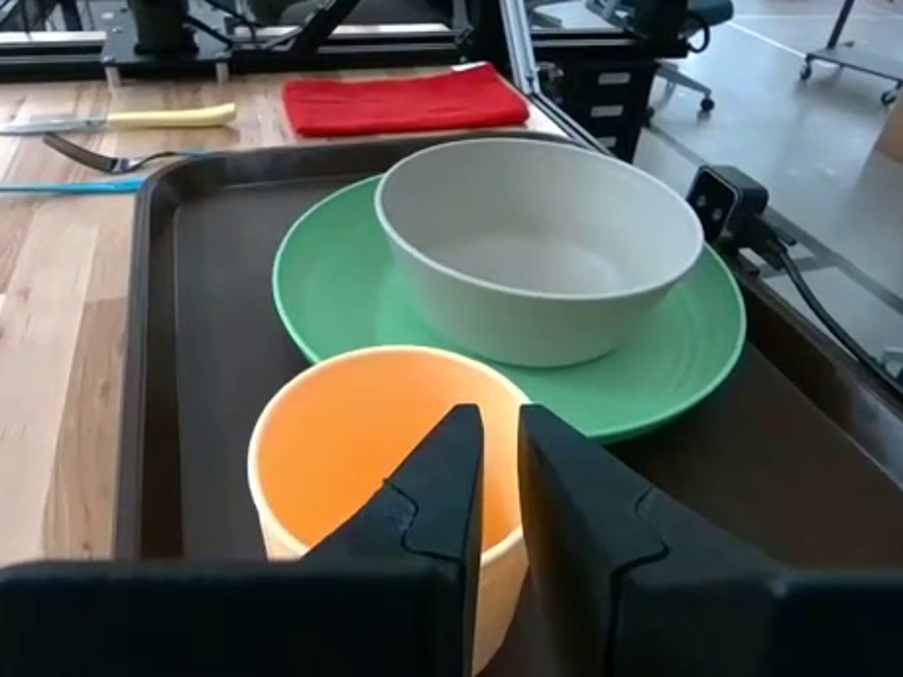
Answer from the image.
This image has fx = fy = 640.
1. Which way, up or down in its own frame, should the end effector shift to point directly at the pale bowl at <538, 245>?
Down.
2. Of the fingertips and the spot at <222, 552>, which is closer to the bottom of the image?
The spot at <222, 552>.
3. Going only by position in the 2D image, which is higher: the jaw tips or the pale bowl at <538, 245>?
The pale bowl at <538, 245>.
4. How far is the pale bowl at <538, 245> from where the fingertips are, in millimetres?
324 millimeters.
